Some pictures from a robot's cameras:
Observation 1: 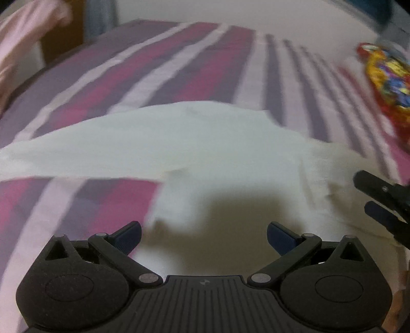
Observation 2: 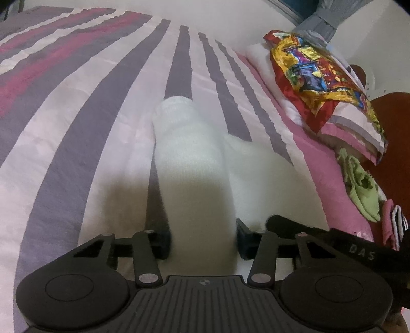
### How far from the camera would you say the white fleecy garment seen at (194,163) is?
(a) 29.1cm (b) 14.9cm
b

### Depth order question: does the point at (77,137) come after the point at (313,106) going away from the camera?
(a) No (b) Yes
a

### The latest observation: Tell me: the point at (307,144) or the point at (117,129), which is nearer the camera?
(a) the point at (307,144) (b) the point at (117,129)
b

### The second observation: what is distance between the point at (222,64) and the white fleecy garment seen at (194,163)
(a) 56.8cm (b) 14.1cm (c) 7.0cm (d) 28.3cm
a

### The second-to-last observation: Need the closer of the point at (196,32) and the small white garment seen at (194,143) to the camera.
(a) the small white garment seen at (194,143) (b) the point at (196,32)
a

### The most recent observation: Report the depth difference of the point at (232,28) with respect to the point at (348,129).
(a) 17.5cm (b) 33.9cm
b

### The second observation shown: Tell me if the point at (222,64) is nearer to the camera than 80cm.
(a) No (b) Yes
b

